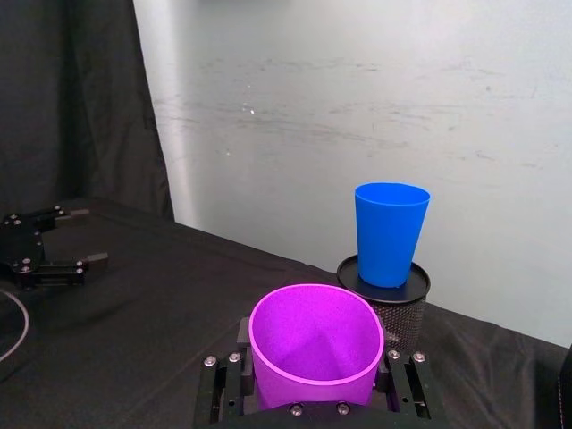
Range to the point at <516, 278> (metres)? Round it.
0.66

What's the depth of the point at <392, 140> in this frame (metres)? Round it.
0.70

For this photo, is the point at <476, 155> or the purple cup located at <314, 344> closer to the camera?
purple cup located at <314, 344>

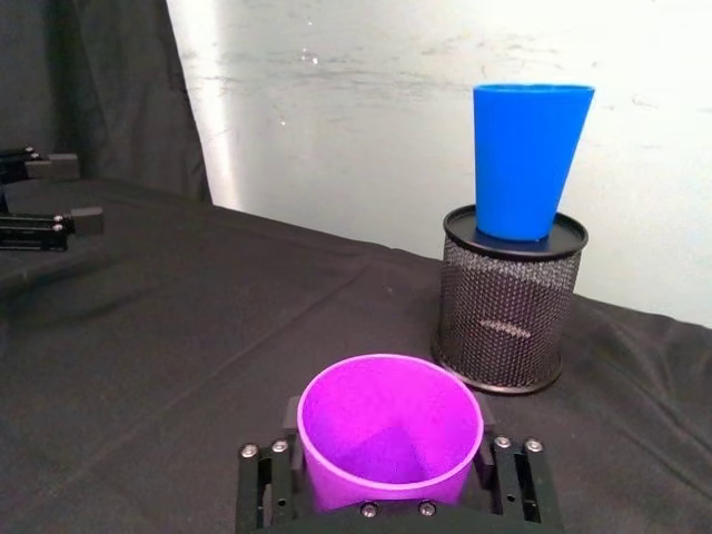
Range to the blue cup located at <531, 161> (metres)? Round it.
0.23

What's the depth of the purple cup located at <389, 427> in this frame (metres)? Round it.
0.16

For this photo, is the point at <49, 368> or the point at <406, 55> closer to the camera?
point at <49, 368>

